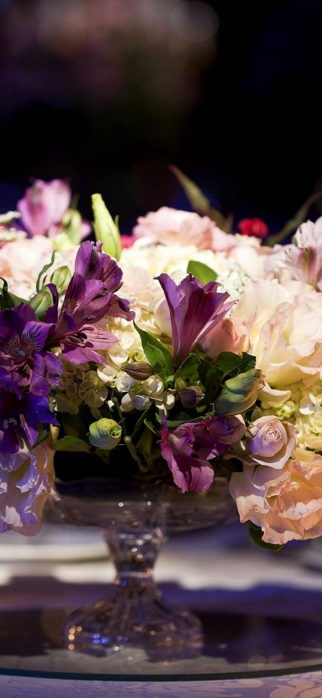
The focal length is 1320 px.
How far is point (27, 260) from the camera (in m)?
0.924
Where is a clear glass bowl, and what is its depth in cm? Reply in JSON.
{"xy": [135, 562], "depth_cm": 96.3}
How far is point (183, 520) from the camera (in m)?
0.975
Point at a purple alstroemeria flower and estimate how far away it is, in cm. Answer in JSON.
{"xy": [87, 309], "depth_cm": 78.7}
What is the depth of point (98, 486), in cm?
88.8
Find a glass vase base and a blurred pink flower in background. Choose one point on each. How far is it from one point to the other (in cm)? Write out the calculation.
Glass vase base: pixel (134, 628), depth ≈ 93.9 cm
Blurred pink flower in background: pixel (176, 228), depth ≈ 98.0 cm
Difference in the image plane ≈ 29.1 cm
Depth difference = 98.0 − 93.9 = 4.1 cm
Distance = √(difference in the image plane² + depth difference²) = √(29.1² + 4.1²) = 29.4 cm
